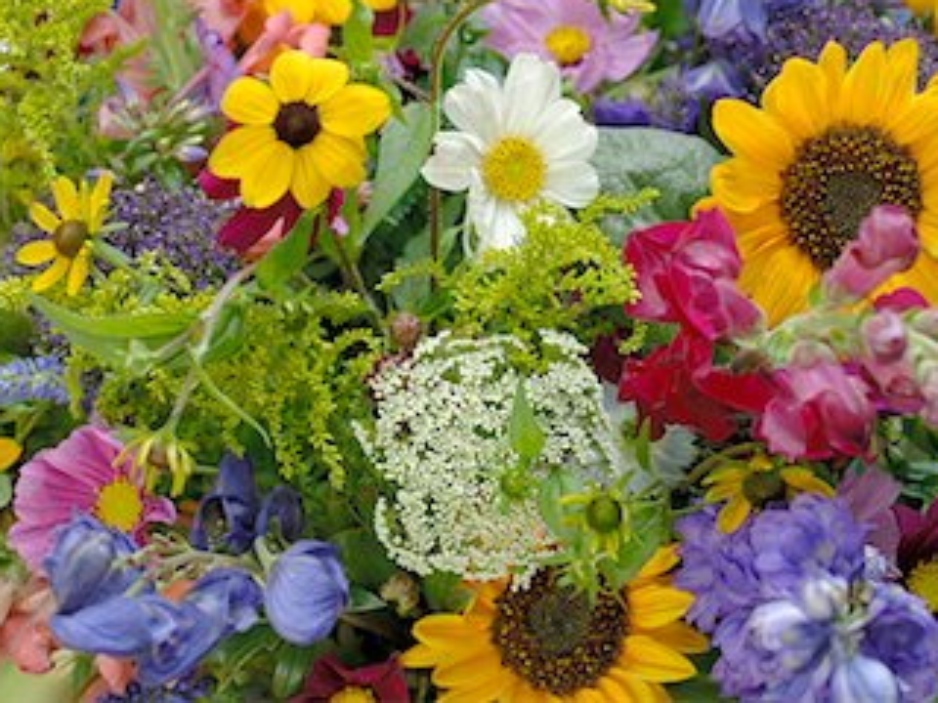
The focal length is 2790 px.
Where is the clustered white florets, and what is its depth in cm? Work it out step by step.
Pixel: (479, 452)
Opposite edges: (400, 563), (558, 335)
Size in pixels = sqrt((558 - 400)^2 + (563 - 335)^2) = 277 px
Real size: about 9.2 cm
Distance from the camera = focal length * real size / size in pixels = 2790 * 9.2 / 277 = 92.7 cm
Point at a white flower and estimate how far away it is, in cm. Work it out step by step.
Pixel: (514, 147)
Opposite edges: (482, 247), (540, 60)
Size in pixels = sqrt((540 - 482)^2 + (247 - 60)^2) = 196 px
Real size: about 6.9 cm
Distance from the camera = focal length * real size / size in pixels = 2790 * 6.9 / 196 = 98.2 cm
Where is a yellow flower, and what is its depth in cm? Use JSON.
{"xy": [848, 171], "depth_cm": 95.6}
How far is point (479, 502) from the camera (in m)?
0.929
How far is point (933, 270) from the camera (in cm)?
95.5
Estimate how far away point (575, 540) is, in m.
0.913
